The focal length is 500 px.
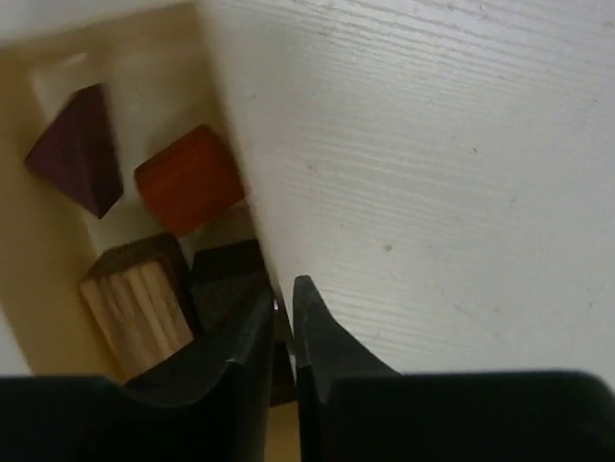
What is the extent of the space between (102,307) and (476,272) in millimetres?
149

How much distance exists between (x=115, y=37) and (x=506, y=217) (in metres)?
0.165

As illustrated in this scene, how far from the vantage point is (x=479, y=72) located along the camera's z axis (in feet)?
0.601

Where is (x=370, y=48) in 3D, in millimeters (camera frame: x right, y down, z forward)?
(23, -66, 178)

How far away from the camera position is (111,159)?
0.181m

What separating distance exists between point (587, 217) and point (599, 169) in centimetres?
2.1

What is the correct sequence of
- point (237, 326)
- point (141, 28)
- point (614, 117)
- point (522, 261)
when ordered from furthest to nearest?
point (522, 261), point (614, 117), point (141, 28), point (237, 326)

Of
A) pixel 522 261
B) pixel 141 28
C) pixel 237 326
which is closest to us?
pixel 237 326

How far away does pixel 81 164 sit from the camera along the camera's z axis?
0.165m

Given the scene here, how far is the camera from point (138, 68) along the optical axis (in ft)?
0.576

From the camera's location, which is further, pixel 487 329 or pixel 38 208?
pixel 487 329

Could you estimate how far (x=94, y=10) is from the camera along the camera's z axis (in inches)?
6.60

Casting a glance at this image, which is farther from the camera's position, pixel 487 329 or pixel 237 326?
pixel 487 329

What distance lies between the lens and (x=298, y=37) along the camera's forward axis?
0.175 metres

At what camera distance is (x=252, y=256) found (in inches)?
7.29

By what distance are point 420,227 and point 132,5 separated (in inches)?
5.35

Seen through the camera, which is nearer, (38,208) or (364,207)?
(38,208)

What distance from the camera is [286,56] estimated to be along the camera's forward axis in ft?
0.581

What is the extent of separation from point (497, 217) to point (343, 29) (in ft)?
0.319

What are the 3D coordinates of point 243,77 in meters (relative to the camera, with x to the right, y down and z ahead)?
(-0.023, -0.056, 0.179)

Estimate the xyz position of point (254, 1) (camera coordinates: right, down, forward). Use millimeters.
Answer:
(-18, -79, 170)

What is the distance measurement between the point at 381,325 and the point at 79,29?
0.166 metres

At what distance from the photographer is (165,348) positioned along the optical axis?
0.171 meters
